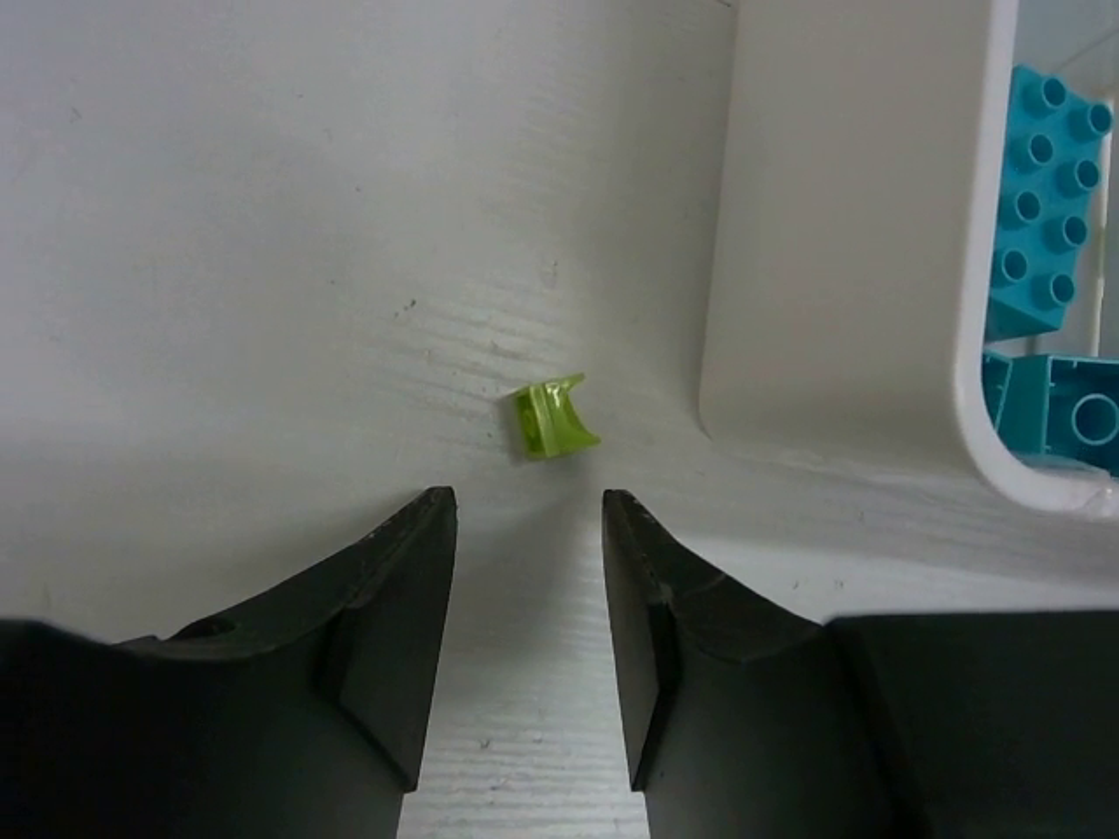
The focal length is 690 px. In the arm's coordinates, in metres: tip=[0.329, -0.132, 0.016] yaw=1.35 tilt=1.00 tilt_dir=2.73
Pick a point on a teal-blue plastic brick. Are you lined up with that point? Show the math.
Teal-blue plastic brick: at (1058, 130)
Spot straight below the gripper: (527, 502)
Gap right in the picture ≈ 0.135 m
Gap up in the picture ≈ 0.095 m
Picture right, in the arm's axes = (cos(yaw), sin(yaw)) = (cos(1.35), sin(1.35)) = (0.219, 0.976)
Picture up, in the arm's axes = (-sin(yaw), cos(yaw)) = (-0.976, 0.219)
Move = gap right × picture right + gap up × picture up = 0.135 × (0.219, 0.976) + 0.095 × (-0.976, 0.219) = (-0.063, 0.153) m
Goal = tip + move = (0.329, -0.132) + (-0.063, 0.153) = (0.266, 0.021) m
Distance to move = √((-0.063)² + 0.153²) = 0.165 m
Lined up (within 0.02 m)? 0.165 ≥ 0.02, so no
